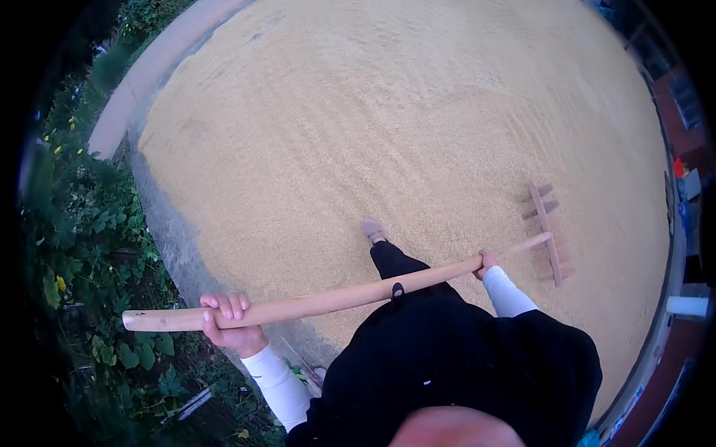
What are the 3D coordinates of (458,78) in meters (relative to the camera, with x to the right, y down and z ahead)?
(0.698, -1.159, 1.390)

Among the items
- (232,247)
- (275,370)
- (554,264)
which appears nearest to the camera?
(275,370)

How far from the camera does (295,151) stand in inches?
53.52

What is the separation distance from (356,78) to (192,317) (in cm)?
174.0

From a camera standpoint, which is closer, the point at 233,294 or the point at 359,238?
the point at 233,294

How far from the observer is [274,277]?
4.180ft

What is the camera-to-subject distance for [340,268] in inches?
49.53

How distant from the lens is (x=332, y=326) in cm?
125.9

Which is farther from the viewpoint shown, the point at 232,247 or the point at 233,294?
the point at 232,247

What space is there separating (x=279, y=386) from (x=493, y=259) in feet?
1.89

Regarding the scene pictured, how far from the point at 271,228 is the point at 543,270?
1.79 m

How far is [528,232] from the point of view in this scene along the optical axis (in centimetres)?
120.9

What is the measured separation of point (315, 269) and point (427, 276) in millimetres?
920

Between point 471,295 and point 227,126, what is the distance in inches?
85.82

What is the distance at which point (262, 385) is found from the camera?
0.28 meters

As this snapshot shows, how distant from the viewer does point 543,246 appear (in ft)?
4.04

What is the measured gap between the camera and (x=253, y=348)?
27.4 centimetres

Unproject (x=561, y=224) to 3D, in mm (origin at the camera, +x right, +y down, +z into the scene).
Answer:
(1377, -29, 1200)

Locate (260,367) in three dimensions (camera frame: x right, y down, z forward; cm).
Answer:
(-16.6, 21.4, 27.5)

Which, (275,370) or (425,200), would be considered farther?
(425,200)

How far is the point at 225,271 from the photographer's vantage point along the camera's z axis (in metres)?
1.29

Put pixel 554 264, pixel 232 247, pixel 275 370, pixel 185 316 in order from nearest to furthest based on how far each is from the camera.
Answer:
pixel 185 316 → pixel 275 370 → pixel 554 264 → pixel 232 247

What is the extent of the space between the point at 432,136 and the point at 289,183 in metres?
0.95
